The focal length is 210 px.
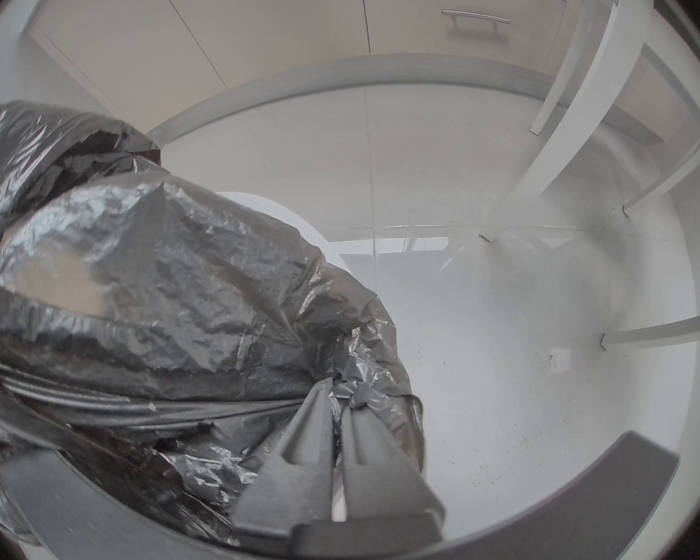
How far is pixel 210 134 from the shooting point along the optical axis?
506 mm

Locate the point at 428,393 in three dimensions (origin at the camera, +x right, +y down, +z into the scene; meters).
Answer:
(0.118, 0.168, 0.288)

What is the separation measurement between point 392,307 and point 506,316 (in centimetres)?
18.8

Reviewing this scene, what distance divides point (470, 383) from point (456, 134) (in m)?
0.486

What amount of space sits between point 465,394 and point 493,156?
45.6 centimetres

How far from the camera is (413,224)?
35.2cm

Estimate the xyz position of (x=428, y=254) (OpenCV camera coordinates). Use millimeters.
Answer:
(128, -40, 337)

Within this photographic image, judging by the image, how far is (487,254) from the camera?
0.323 metres

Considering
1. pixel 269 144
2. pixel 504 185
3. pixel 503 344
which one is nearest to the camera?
pixel 503 344

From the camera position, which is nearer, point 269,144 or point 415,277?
point 415,277

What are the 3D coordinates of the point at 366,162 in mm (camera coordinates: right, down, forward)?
(35, -234, 393)

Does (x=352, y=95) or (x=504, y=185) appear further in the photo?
(x=352, y=95)

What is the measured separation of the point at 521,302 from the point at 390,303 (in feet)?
0.731

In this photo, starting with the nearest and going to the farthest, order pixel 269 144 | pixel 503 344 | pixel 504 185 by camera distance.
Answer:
pixel 503 344 < pixel 504 185 < pixel 269 144

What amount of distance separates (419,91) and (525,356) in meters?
0.641

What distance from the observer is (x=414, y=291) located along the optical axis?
0.327 metres

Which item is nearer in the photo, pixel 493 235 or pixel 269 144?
pixel 493 235

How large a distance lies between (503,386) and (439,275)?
208mm

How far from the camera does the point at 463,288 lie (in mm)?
318

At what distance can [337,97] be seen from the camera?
18.02 inches

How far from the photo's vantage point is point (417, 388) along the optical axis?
0.292 m

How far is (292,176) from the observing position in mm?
410

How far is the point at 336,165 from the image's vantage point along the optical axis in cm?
40.1
